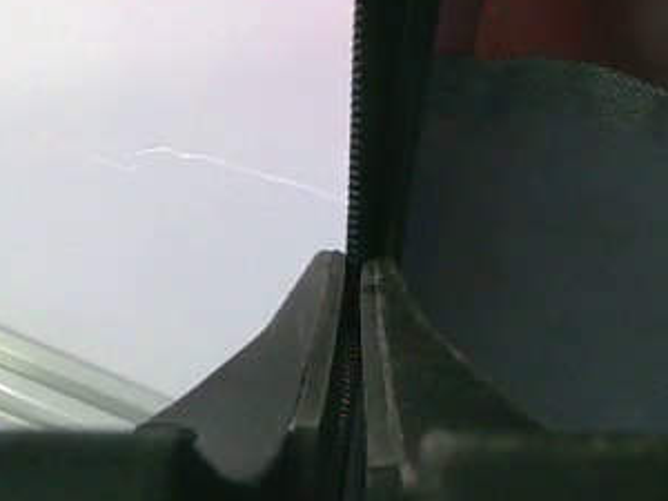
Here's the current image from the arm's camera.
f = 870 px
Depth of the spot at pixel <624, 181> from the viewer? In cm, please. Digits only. 24.4
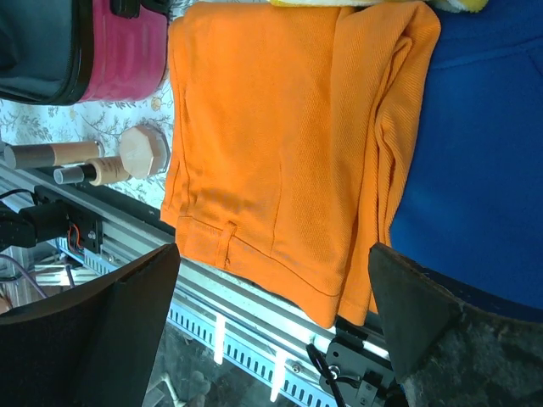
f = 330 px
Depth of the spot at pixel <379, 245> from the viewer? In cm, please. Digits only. 13.6
